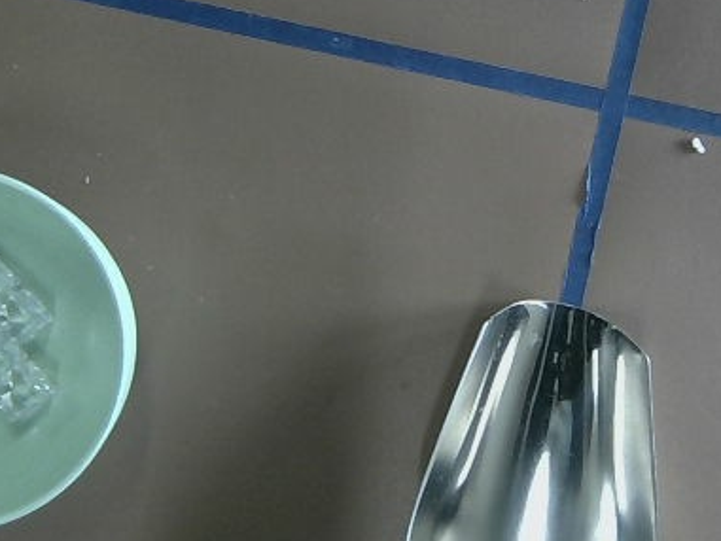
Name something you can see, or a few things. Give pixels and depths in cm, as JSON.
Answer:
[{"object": "empty metal scoop", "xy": [536, 517], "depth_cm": 34.9}]

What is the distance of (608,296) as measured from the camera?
0.367 m

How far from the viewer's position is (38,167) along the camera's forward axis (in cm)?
39.1

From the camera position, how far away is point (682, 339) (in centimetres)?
36.5

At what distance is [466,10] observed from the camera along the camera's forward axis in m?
0.367

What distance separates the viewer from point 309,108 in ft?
1.236

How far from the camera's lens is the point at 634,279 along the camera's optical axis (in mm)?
365

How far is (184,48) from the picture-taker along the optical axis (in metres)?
0.381

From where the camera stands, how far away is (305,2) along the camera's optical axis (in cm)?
37.5

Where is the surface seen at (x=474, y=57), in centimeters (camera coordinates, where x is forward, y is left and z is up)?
(36.8, -4.8, 9.1)

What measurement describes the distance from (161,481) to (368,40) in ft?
0.686

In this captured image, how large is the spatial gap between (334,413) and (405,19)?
0.172 metres

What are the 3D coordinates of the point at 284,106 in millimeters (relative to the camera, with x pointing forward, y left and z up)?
(378, 32, 70)

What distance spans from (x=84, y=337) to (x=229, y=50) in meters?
0.137

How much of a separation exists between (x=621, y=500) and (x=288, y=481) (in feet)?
0.459

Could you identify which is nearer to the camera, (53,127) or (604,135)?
(604,135)
